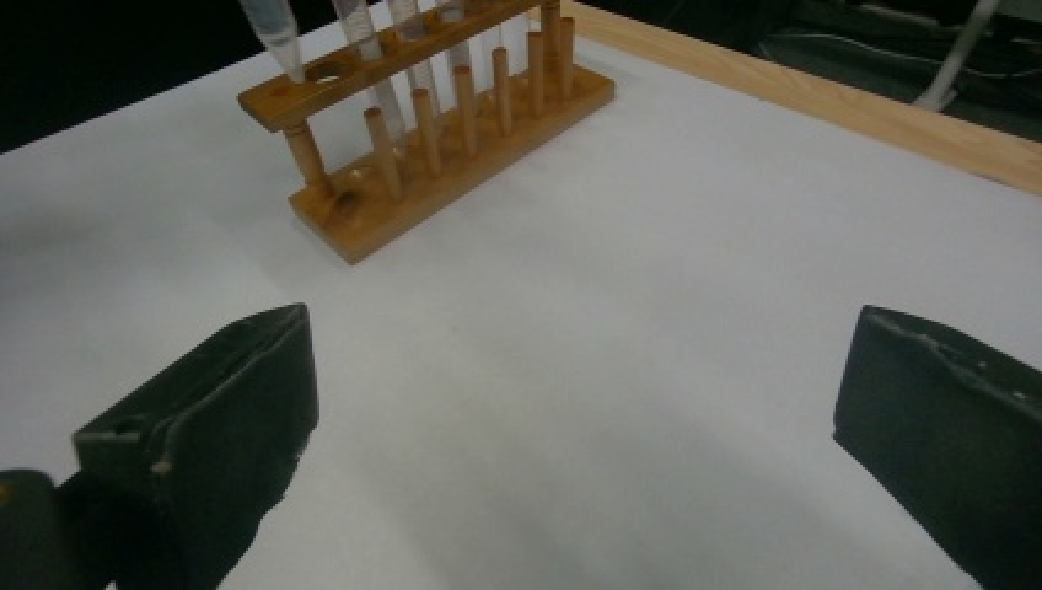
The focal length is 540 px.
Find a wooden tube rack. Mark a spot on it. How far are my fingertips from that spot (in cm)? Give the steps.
Where the fingertips would meet: at (562, 325), depth ≈ 11.2 cm
Wooden tube rack: at (362, 202), depth ≈ 32.4 cm
Ahead = object depth - fingertip depth = 32.4 - 11.2 = 21.2 cm
Right of the fingertips ≈ -10.4 cm
Down from the fingertips ≈ -6.2 cm
Distance = sqrt(ahead^2 + right^2 + down^2) = sqrt(21.2^2 + (-10.4)^2 + (-6.2)^2) = 24.4 cm
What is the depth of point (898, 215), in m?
0.309
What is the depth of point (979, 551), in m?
0.065
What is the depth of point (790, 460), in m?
0.219
